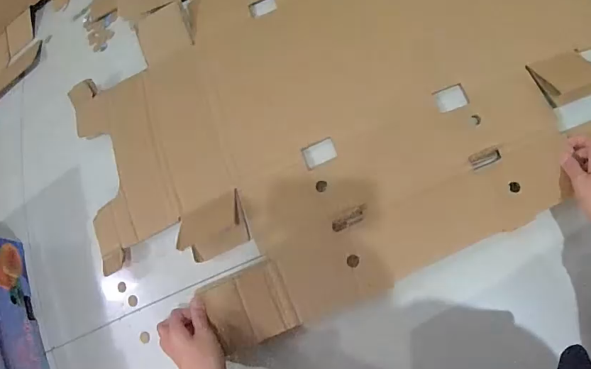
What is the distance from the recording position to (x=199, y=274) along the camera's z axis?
535mm

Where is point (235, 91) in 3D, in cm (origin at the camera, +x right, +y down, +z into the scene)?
(-8.6, -12.5, 58.5)

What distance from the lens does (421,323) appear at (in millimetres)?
445

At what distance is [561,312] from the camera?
41.7 centimetres

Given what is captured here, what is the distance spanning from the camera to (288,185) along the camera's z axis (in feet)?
1.72

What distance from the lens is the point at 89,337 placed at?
550 millimetres

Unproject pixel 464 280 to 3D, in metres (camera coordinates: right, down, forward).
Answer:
(0.183, 0.105, 0.442)

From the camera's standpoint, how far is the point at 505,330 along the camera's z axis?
0.42 m

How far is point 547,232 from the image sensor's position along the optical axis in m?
0.44

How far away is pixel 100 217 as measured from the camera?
0.56m

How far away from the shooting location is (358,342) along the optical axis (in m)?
0.46
